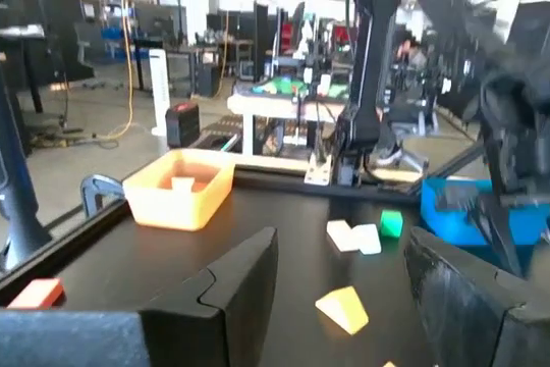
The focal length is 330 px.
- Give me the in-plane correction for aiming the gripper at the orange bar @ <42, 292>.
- Left: 30.2 cm, down: 17.0 cm
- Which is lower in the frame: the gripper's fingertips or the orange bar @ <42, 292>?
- The orange bar @ <42, 292>
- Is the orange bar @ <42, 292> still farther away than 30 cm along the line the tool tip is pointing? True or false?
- False
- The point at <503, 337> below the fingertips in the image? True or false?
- True
